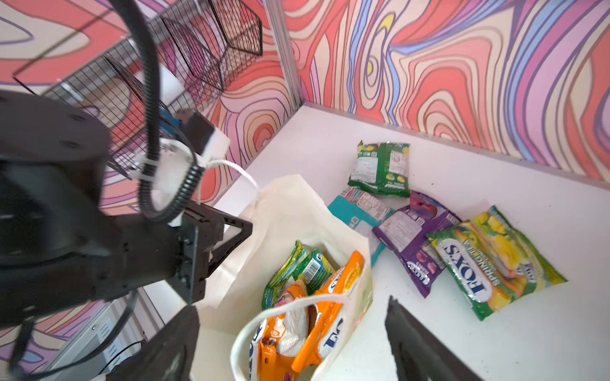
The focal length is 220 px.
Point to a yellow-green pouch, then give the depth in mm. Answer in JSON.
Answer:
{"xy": [491, 264], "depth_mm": 385}

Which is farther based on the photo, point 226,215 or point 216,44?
point 216,44

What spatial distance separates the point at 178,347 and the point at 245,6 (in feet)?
2.279

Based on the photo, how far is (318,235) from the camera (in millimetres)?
360

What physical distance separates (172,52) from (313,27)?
37.3cm

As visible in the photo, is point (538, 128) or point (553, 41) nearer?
point (553, 41)

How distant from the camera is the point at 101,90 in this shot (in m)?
0.384

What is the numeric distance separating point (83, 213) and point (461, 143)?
713mm

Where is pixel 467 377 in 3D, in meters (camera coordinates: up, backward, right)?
(-0.046, -0.061, 0.043)

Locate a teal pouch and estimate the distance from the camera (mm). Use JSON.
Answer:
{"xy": [355, 210], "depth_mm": 485}

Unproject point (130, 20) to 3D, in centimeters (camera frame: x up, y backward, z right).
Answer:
(7.4, -9.8, -8.1)

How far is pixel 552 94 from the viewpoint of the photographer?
0.436 meters

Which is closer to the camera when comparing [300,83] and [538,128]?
[538,128]

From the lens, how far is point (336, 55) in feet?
2.070

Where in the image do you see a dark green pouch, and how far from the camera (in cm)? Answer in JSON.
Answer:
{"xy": [382, 168], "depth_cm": 53.9}

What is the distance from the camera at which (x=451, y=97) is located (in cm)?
53.5

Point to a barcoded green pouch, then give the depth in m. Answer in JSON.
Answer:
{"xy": [310, 267], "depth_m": 0.352}

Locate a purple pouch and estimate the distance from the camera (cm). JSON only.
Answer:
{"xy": [412, 240], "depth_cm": 42.5}

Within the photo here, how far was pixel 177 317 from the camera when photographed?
0.080 metres

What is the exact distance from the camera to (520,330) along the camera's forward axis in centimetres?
36.4

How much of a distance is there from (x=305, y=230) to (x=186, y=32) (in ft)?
1.537

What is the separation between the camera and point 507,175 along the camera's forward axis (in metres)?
0.507
